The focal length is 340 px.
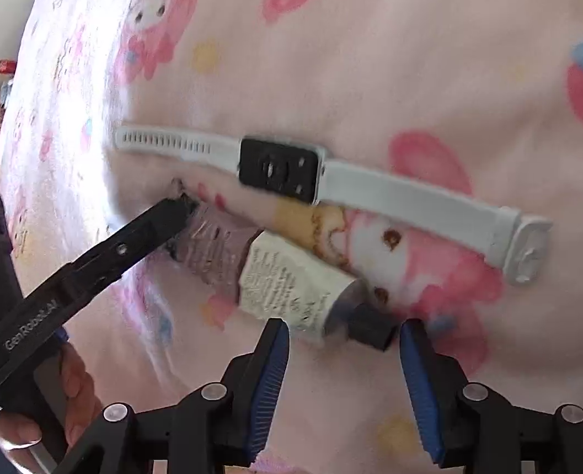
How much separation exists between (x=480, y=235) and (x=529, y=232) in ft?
0.053

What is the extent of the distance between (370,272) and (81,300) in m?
0.119

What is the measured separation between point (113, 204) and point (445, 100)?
0.206 metres

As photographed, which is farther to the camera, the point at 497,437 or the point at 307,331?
the point at 307,331

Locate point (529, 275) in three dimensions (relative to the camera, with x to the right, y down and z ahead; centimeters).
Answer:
(7.2, 1.2, 8.5)

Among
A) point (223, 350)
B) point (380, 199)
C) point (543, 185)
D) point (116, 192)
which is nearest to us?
point (543, 185)

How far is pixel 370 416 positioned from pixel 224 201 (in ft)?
0.369

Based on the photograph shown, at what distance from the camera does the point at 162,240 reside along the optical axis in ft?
0.532

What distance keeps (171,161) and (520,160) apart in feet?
0.520

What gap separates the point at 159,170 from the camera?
17.5cm

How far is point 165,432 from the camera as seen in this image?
0.070 meters

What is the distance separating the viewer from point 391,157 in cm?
10.9

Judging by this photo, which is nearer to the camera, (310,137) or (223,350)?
(310,137)

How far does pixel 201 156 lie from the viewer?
0.157 meters

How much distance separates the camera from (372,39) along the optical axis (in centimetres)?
10.5

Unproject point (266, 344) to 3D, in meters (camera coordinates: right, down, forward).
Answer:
(-0.009, 0.033, 0.103)

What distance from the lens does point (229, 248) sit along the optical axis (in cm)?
14.6

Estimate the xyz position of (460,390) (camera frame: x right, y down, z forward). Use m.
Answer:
(0.041, 0.039, 0.071)

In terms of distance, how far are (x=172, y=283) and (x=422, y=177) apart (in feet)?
0.482

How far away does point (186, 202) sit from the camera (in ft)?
0.549

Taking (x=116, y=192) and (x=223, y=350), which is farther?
(x=116, y=192)

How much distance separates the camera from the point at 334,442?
0.428 feet

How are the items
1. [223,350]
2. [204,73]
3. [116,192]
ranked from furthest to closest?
[116,192] > [223,350] > [204,73]
